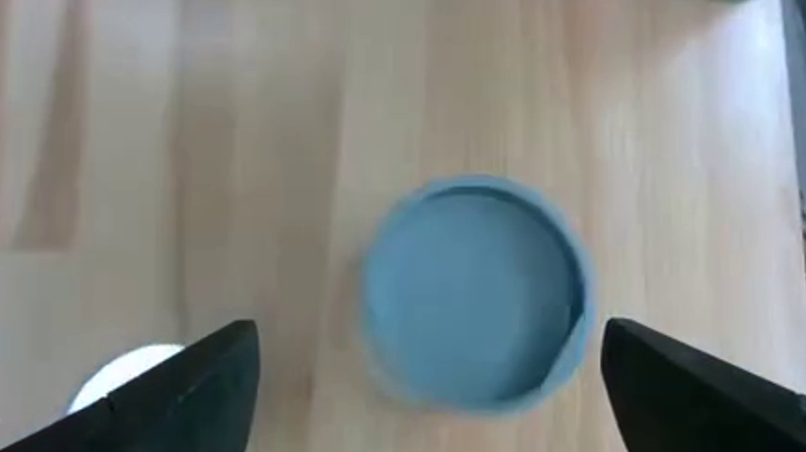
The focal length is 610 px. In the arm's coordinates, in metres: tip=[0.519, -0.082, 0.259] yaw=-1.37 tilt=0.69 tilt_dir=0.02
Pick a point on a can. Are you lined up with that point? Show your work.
Can: pixel (475, 321)
Going straight down, the gripper lands at: (403, 383)
Offset right in the picture ≈ 0.021 m
Offset up in the picture ≈ 0.016 m
Picture right, in the arm's axes = (cos(yaw), sin(yaw)) = (cos(-1.37), sin(-1.37)) = (0.199, -0.980)
Picture up, in the arm's axes = (-sin(yaw), cos(yaw)) = (0.980, 0.199)
Move = offset right × picture right + offset up × picture up = 0.021 × (0.199, -0.980) + 0.016 × (0.980, 0.199) = (0.020, -0.017) m
Goal = tip + move = (0.519, -0.082) + (0.020, -0.017) = (0.539, -0.099) m
Length of the move = √(0.020² + (-0.017)²) = 0.026 m
Lined up (within 0.02 m)? 0.026 ≥ 0.02, so no
